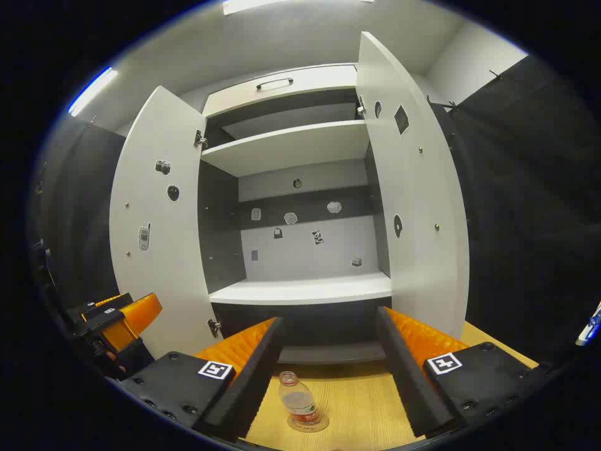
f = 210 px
Question: How far away does the cabinet located at (298, 291) sit from the point where this was shot? Answer in a sentence.
Answer: Judging by eye, the cabinet located at (298, 291) is 52.2 centimetres from the camera.

Question: How far does the cabinet located at (298, 291) sit from the surface at (413, 179)? Answer in a sentence.
Answer: A straight line from the surface at (413, 179) to the cabinet located at (298, 291) would be 43.1 centimetres long.

Question: Guess how far the surface at (354, 129) is from the lens. Answer in a sentence.
Answer: The depth at the surface at (354, 129) is 44.3 centimetres.

Question: Which is at less depth: the surface at (413, 179) or the surface at (275, 89)? Answer in a sentence.
Answer: Of the two, the surface at (413, 179) and the surface at (275, 89), the one nearest the camera is the surface at (413, 179).

Question: Looking from the camera, how much further away is the surface at (312, 243) than the surface at (300, 303)? Answer in a sentence.
Answer: Along the viewing axis, the surface at (312, 243) lies beyond the surface at (300, 303) by 31.6 centimetres.

Question: Work out which of the surface at (354, 179) and the surface at (385, 146) is closer to the camera. Answer in a sentence.
Answer: The surface at (354, 179) and the surface at (385, 146) differ in depth, and the closer of them is the surface at (385, 146).

